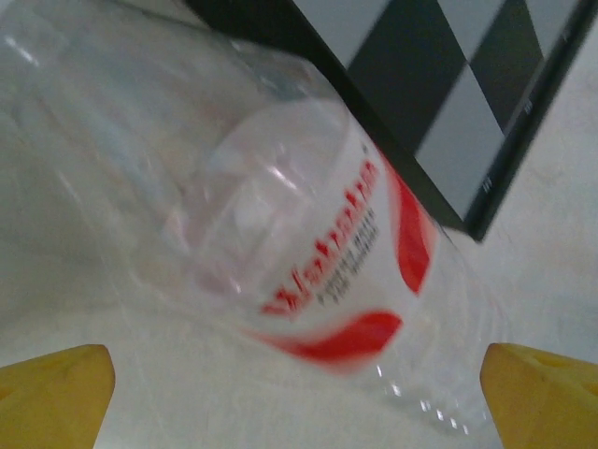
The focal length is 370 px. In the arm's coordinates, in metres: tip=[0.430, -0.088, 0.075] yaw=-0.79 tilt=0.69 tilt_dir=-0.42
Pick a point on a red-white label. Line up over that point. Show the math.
Red-white label: pixel (317, 253)
Where the gripper would land: (296, 364)
Offset right in the picture ~ -0.005 m (as if seen from straight overhead; perspective puts the point's pixel right of the landing spot)
Offset up in the picture ~ 0.033 m
Picture right, in the arm's axes = (cos(yaw), sin(yaw)) = (cos(-0.79), sin(-0.79)) = (0.704, -0.710)
Picture up, in the arm's axes = (-sin(yaw), cos(yaw)) = (0.710, 0.704)
Move = offset right * picture right + offset up * picture up = -0.005 * (0.704, -0.710) + 0.033 * (0.710, 0.704) = (0.020, 0.027) m
New position = tip + move = (0.430, -0.088) + (0.020, 0.027) = (0.450, -0.061) m
Length of the move = sqrt(0.020**2 + 0.027**2) = 0.034 m
Lined up before the move (within 0.02 m)? 0.034 >= 0.02, so no
